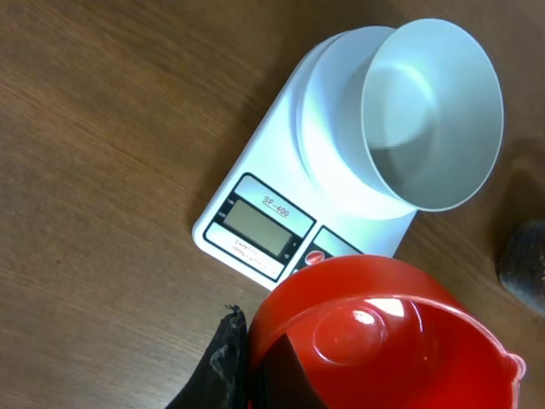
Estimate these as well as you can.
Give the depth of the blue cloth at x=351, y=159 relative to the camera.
I can't answer that: there isn't a blue cloth in the photo.

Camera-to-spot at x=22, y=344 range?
22.4 cm.

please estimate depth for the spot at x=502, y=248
The spot at x=502, y=248 sits about 39.8 cm away.

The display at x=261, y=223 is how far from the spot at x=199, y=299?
About 7.2 cm, straight-line.

